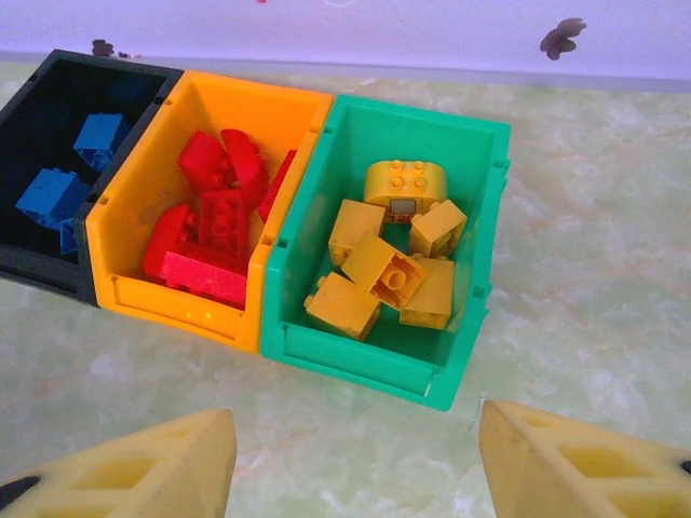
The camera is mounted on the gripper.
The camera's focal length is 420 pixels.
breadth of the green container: 12.0 cm
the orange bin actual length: 18.1 cm
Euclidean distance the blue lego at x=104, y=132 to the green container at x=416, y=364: 32.0 cm
